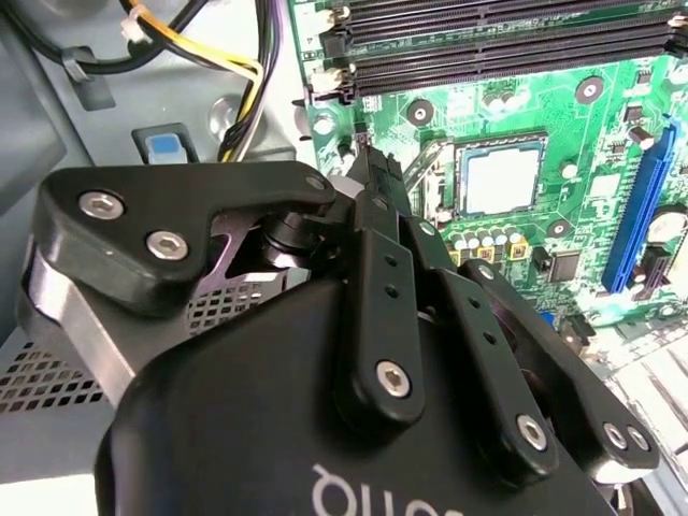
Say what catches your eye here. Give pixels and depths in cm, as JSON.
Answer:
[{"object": "chip", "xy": [502, 178], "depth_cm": 20.5}]

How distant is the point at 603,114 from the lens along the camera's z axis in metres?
0.194

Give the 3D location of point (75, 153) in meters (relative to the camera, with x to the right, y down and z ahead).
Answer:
(-0.124, -0.048, 0.196)

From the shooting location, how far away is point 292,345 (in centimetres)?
7.4

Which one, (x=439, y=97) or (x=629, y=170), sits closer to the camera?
(x=439, y=97)

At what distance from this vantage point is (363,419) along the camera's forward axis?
6.4 cm

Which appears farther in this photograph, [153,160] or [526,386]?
[153,160]

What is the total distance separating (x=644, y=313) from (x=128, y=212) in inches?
12.59

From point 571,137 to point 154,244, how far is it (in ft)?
0.648

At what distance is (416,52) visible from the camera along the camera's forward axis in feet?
0.555

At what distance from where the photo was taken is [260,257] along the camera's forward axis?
11.6 cm

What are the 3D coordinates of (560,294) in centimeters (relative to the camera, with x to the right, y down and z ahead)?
(13.7, 2.4, 26.5)

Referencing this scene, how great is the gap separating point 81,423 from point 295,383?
68mm

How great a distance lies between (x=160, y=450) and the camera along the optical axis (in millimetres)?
51

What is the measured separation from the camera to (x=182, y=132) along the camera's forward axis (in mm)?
199

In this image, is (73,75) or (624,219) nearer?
(73,75)

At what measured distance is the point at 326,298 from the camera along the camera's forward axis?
3.46 inches
